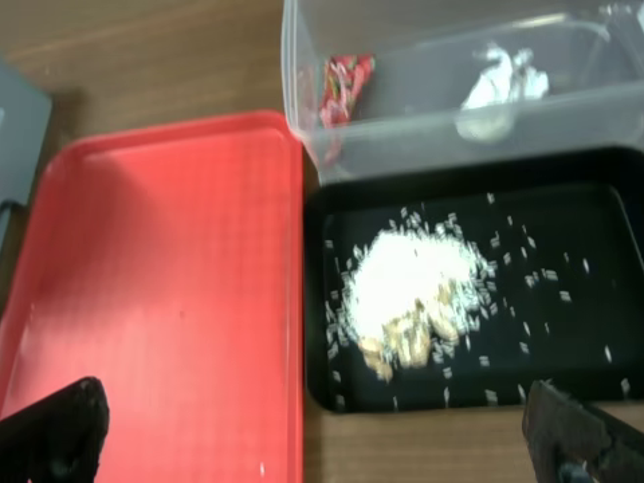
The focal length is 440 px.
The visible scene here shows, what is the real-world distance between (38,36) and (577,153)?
2.293ft

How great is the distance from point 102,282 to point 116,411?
0.125 metres

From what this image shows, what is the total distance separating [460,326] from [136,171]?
36.6cm

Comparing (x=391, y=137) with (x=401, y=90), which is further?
(x=401, y=90)

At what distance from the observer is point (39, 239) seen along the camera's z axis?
454 mm

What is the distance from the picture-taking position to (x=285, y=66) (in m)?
0.342

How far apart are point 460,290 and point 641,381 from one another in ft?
0.441

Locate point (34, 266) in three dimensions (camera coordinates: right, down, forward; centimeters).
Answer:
(-29.9, 2.6, 44.4)

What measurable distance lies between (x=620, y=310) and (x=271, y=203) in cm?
30.0

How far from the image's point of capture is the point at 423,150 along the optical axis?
338 millimetres

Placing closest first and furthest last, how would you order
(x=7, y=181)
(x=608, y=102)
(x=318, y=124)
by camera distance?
1. (x=608, y=102)
2. (x=318, y=124)
3. (x=7, y=181)

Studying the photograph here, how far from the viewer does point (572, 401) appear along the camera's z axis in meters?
0.081

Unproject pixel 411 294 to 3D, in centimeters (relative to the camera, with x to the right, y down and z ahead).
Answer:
(7.2, 4.3, 35.3)

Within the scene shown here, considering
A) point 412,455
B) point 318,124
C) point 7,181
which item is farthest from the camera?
point 7,181

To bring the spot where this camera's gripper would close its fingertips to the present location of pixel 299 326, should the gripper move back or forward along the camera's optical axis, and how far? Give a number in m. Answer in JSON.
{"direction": "forward", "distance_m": 0.256}

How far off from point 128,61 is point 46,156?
0.158 metres

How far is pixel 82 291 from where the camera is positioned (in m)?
0.425

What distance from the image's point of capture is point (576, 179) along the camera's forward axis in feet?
1.189

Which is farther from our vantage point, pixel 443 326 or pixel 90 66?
pixel 90 66

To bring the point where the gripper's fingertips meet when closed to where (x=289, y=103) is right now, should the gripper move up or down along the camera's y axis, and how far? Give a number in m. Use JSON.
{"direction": "up", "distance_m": 0.138}

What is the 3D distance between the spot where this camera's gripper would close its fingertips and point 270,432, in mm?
273

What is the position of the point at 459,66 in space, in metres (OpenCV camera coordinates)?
(0.137, -0.175, 0.434)

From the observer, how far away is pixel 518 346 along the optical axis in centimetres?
32.8

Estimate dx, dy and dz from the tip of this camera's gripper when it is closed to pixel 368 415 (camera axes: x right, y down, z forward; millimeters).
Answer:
(37, 98, 237)

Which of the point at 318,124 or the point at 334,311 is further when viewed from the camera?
the point at 318,124

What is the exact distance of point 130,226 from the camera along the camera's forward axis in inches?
17.49

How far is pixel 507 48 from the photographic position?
42.9cm
